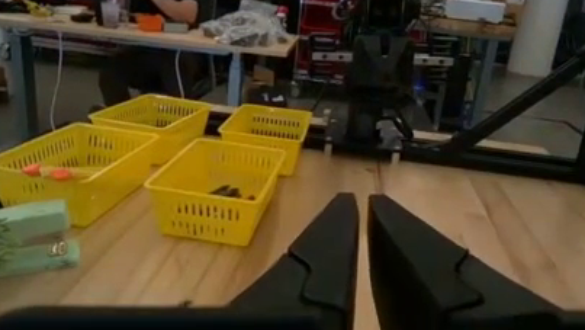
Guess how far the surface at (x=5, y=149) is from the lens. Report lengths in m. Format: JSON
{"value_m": 2.625}
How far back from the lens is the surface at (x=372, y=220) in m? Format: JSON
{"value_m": 0.099}
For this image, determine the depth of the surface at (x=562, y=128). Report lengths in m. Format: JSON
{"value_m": 3.587}
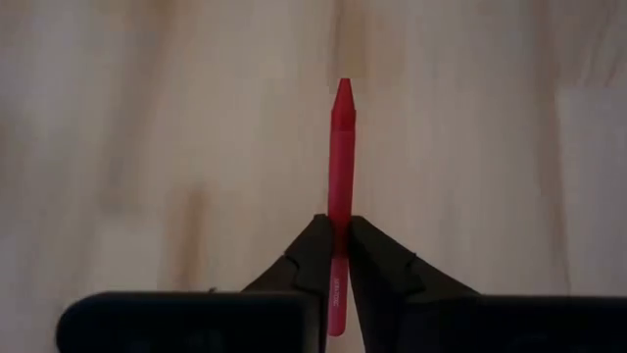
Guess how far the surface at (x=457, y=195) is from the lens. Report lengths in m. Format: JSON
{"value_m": 0.187}
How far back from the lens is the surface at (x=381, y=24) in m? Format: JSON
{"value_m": 0.207}
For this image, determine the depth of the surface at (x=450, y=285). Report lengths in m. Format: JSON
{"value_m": 0.062}
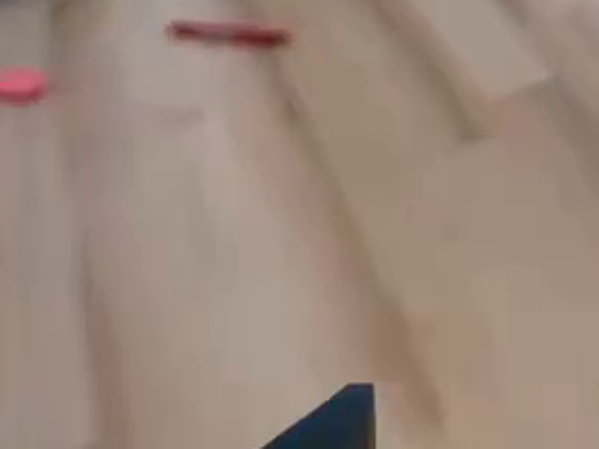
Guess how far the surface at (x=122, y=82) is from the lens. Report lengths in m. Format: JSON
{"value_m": 0.487}
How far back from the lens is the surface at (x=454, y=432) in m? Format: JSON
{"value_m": 0.272}
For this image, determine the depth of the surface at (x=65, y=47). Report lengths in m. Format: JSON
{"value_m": 0.531}
